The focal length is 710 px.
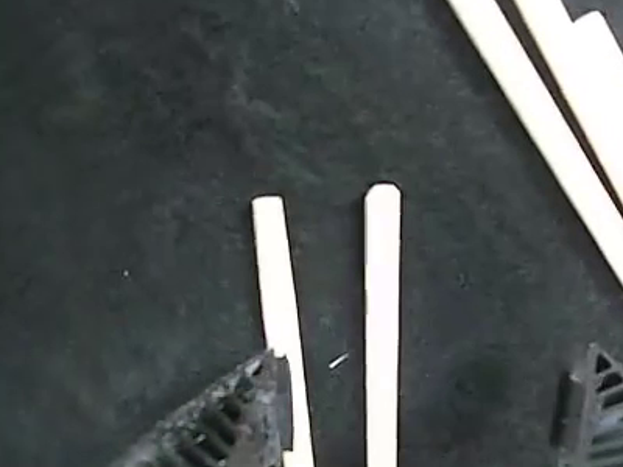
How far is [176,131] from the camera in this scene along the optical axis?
0.121m

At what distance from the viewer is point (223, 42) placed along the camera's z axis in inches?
4.66

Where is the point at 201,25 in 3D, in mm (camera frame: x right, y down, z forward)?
(-18, -33, 117)

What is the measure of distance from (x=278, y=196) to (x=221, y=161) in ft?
0.037

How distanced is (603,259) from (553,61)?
0.129ft

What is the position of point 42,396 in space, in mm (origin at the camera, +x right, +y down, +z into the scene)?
(-49, 30, 130)

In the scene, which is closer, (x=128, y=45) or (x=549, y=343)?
(x=128, y=45)

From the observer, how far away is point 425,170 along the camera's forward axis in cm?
12.7

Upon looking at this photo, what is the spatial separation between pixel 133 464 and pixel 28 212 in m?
0.049

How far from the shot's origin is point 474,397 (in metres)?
0.139

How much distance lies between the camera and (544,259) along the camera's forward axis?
0.134 metres

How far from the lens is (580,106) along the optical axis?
126mm

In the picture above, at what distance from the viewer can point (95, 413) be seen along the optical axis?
0.432ft

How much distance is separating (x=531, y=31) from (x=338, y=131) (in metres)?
0.037

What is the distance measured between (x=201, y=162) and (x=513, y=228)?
5.8cm

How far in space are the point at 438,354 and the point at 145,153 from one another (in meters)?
0.066

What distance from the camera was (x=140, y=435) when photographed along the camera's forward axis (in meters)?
0.134

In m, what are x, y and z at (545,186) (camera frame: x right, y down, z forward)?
(0.043, -0.009, 0.130)

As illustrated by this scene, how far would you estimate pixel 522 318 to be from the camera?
0.447ft
